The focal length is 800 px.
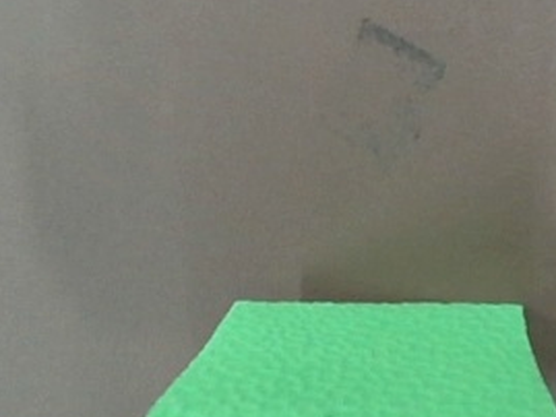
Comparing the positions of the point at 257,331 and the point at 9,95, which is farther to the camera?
the point at 9,95

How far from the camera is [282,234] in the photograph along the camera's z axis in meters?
0.178

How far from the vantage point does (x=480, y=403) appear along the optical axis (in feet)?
0.389

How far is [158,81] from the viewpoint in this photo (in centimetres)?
18.2

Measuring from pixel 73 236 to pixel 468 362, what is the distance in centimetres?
10.3

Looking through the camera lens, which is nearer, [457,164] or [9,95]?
[457,164]

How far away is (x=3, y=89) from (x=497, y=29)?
0.115 meters

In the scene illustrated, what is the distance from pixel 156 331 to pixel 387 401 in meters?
0.084

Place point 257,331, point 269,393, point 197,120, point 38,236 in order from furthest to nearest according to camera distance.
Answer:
1. point 38,236
2. point 197,120
3. point 257,331
4. point 269,393

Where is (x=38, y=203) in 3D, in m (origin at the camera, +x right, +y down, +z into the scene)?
(-0.055, -0.002, 0.199)

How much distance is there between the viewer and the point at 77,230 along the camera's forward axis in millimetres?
196

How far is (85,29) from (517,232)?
10.5cm

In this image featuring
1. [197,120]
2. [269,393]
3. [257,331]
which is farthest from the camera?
[197,120]

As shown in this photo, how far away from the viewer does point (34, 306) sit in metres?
0.204

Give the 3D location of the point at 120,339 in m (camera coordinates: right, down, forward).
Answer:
(-0.035, 0.030, 0.197)

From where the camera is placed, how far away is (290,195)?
176 millimetres

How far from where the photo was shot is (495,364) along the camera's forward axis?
0.133 meters

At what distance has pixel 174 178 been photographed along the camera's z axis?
0.607ft

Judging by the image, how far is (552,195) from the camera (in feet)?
0.508

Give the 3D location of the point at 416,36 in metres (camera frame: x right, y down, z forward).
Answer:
(0.028, -0.035, 0.159)

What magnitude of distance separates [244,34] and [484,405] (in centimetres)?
9.4

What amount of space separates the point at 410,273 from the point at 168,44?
0.238 feet
